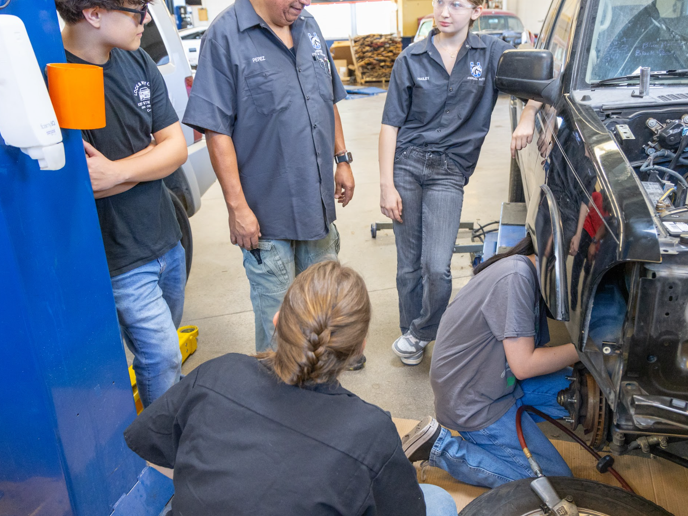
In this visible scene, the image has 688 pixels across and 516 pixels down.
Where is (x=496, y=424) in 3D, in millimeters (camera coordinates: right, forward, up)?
(560, 2263, -612)

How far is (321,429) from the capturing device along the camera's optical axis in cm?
130

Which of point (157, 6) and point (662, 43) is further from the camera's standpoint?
point (157, 6)

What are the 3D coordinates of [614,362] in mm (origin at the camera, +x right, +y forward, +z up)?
(761, 1712, -295)

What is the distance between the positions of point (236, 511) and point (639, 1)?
2.58m

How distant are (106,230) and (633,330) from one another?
1602mm

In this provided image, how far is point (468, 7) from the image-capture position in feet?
9.10

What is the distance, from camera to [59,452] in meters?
1.75

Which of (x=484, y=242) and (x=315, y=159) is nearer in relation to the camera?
(x=315, y=159)

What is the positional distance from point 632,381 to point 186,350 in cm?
237

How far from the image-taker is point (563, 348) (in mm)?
2022

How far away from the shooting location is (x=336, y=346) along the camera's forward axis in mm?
1359

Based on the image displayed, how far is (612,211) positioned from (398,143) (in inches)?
63.2

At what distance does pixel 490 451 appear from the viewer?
7.56 feet

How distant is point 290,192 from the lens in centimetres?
256

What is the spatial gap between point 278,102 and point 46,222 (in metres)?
1.09

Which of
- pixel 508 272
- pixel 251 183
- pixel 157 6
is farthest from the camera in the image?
pixel 157 6

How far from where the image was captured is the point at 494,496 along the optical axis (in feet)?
6.53

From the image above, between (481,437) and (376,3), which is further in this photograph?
(376,3)

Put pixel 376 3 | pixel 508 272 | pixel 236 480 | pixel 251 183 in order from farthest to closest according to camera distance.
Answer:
1. pixel 376 3
2. pixel 251 183
3. pixel 508 272
4. pixel 236 480

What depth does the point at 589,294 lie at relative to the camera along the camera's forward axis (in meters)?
1.70

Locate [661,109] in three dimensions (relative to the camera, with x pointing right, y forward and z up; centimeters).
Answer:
(121, 230, 57)

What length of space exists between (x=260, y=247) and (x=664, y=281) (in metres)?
1.59
